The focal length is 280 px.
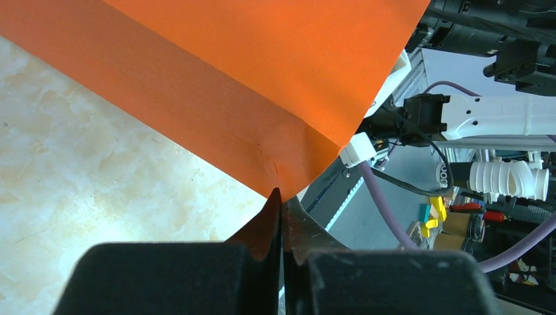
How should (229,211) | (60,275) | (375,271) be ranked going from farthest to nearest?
(229,211)
(60,275)
(375,271)

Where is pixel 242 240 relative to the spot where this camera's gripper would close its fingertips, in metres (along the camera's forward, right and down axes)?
(-0.070, -0.011, 0.004)

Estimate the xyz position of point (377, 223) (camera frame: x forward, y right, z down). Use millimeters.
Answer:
(633, 213, 147)

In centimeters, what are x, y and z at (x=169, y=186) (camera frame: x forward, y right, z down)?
(31.2, -12.5, 3.1)

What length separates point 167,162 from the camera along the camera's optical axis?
30.9cm

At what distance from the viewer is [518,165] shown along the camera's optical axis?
74.6 centimetres

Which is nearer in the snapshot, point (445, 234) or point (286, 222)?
point (286, 222)

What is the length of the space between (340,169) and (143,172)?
0.341 metres

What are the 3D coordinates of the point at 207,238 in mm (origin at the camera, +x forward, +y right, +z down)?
(349, -93, 100)

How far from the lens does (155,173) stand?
0.301 meters

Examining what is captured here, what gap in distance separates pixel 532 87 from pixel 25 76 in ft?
1.312

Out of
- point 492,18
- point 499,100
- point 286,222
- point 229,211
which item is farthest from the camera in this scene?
point 499,100

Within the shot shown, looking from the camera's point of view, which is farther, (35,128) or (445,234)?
(445,234)

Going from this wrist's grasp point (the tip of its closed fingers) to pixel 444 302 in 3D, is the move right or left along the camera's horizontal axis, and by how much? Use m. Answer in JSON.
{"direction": "right", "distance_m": 0.017}

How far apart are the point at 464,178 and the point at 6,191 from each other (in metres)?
0.945

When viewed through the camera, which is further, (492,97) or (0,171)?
(492,97)

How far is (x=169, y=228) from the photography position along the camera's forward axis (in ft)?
1.034

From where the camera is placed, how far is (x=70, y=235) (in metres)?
0.253

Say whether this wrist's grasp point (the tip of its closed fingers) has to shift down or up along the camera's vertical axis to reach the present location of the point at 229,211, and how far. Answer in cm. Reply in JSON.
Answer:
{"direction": "down", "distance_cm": 5.1}

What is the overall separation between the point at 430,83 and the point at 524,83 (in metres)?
0.621

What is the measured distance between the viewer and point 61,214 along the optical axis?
0.247 m

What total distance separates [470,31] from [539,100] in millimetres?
289

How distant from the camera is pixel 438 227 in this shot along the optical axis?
87.2 centimetres

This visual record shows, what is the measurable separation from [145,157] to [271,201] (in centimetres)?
22.2

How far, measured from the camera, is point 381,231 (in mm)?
648

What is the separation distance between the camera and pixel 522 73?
0.206 m

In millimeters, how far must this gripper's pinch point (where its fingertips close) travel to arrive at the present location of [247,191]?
244
